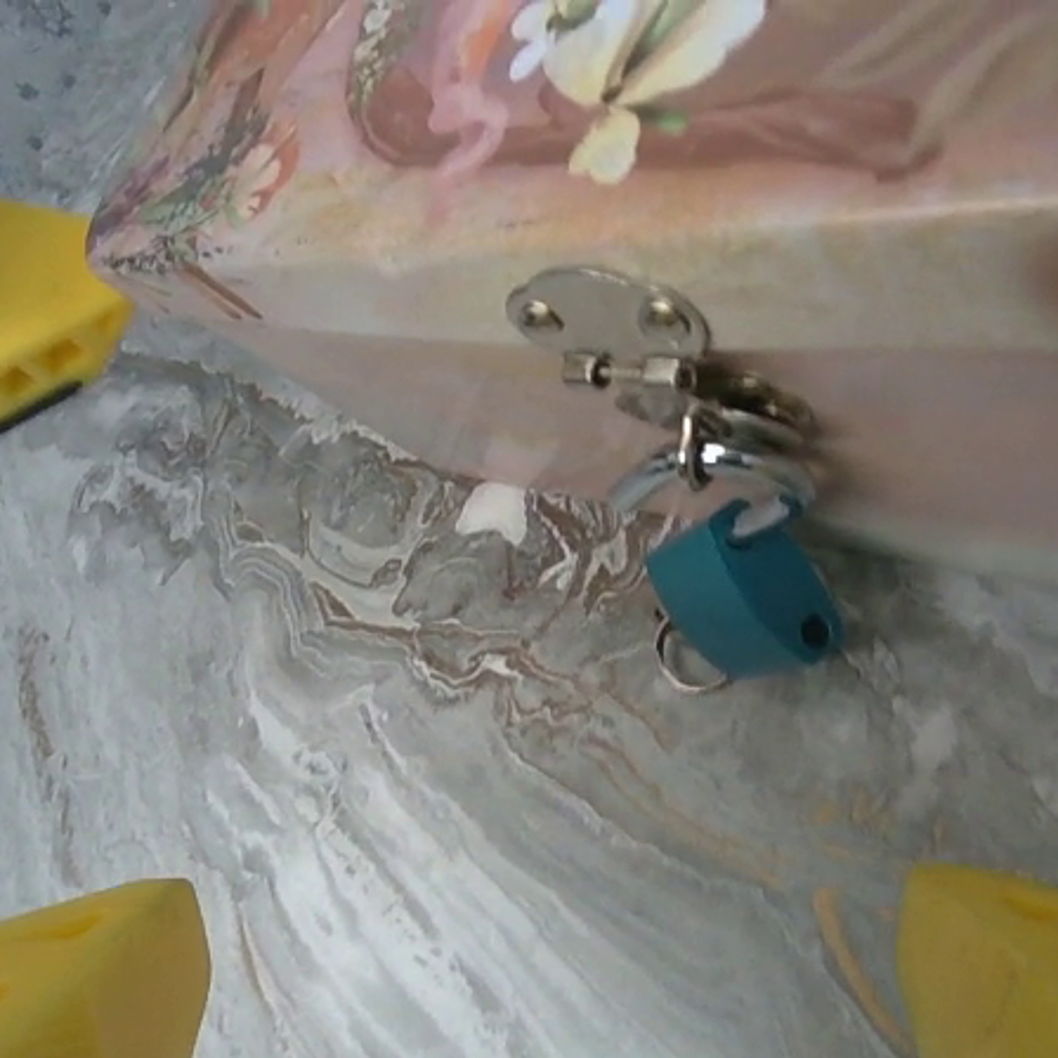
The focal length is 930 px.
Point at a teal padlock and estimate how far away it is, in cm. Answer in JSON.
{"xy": [742, 598], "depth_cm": 12.3}
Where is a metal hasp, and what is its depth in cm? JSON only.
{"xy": [608, 319], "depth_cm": 8.9}
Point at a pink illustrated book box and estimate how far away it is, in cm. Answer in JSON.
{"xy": [773, 142], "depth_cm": 7.0}
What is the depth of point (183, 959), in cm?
8.9
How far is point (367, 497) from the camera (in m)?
0.233
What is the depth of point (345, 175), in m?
0.111
